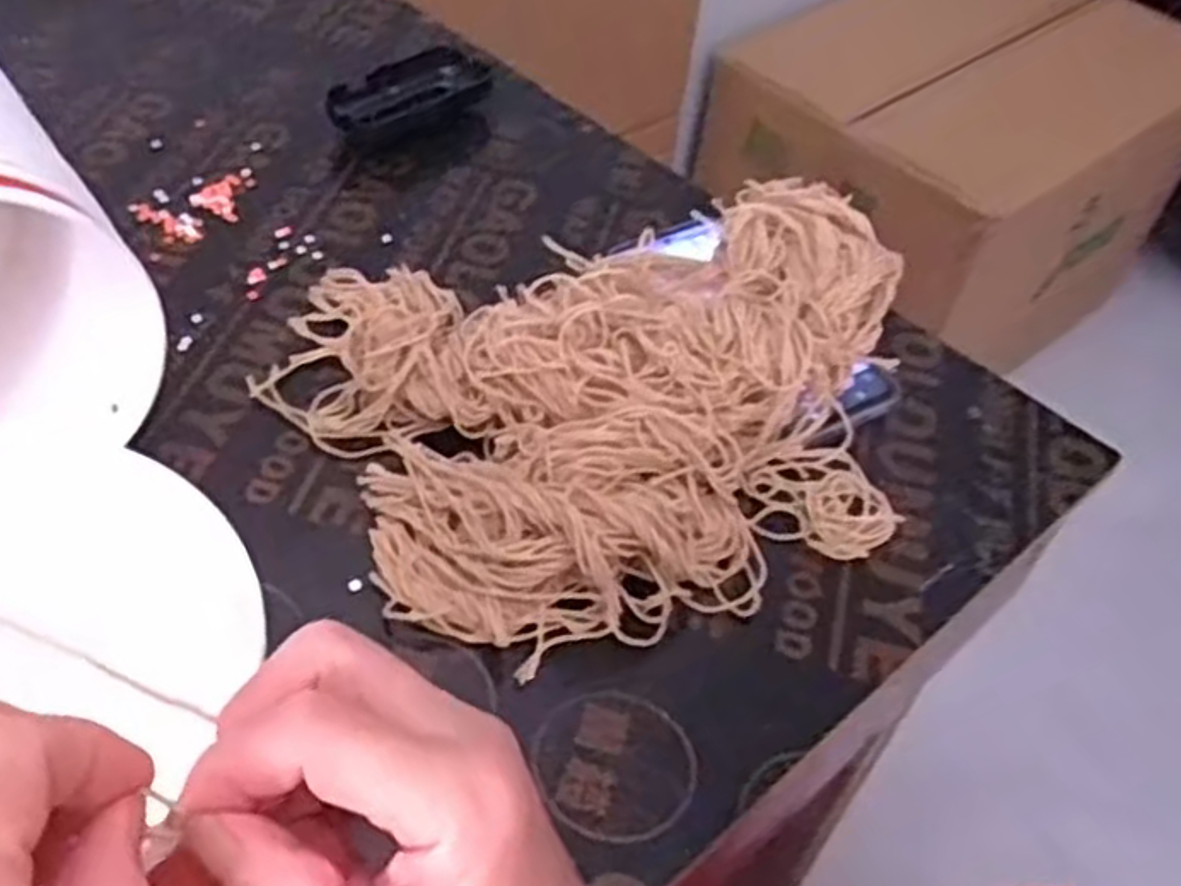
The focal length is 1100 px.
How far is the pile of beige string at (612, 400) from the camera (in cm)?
53.7
